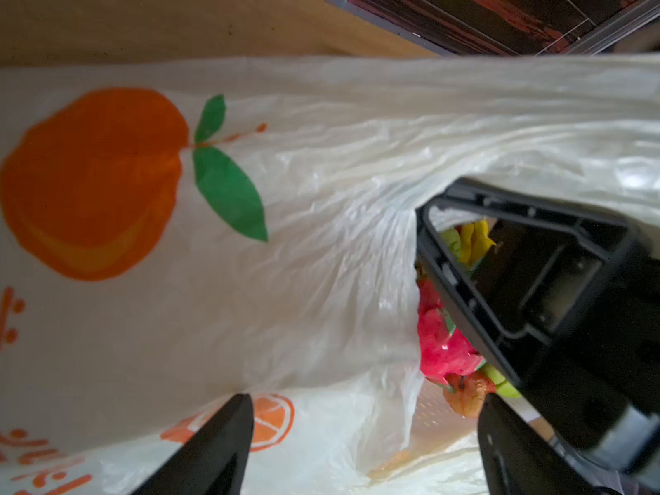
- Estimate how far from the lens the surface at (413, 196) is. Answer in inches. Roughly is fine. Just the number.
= 3
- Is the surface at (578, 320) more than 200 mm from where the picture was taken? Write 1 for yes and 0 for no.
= 0
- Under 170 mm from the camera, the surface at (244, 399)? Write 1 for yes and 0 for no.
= 1
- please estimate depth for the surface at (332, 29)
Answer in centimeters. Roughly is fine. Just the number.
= 39
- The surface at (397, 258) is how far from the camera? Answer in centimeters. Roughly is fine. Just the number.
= 9
